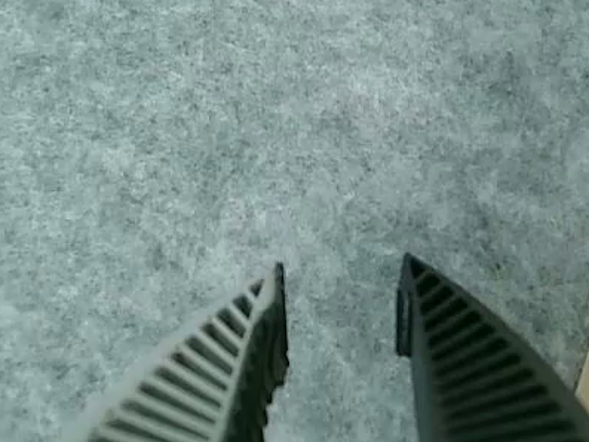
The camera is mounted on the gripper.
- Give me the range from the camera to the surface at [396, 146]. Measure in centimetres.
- about 19.6cm
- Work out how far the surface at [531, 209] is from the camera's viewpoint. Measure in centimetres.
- about 19.7cm
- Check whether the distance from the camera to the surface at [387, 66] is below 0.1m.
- no
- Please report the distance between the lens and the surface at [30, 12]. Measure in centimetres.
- about 19.3cm
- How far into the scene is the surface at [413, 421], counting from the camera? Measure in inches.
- about 7.3in
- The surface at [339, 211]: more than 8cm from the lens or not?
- yes
